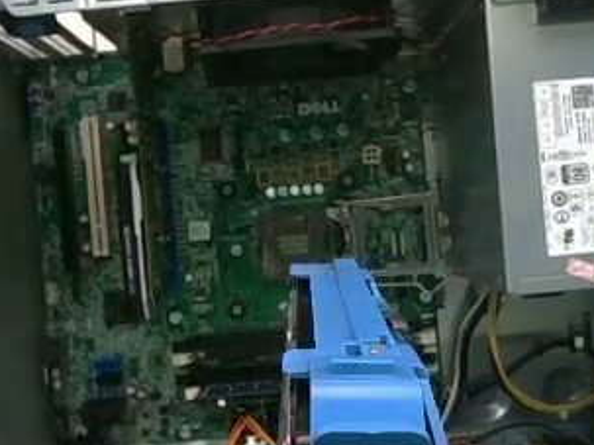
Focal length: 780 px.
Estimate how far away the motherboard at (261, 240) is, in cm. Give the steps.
Actual span ≈ 24.5 cm
Endpoints: (44, 255), (439, 229)
Span in pixels = √((439 − 44)² + (255 − 229)²) = 396 px
Depth = focal length × actual span / span in pixels = 780 × 24.5 / 396 = 48.3 cm
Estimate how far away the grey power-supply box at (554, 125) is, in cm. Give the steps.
Actual span ≈ 12.4 cm
Endpoints: (545, 12), (569, 289)
Span in pixels = √((569 − 545)² + (289 − 12)²) = 278 px
Depth = focal length × actual span / span in pixels = 780 × 12.4 / 278 = 34.8 cm
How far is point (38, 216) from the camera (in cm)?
48.5
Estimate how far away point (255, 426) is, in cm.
45.4
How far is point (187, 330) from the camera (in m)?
0.486
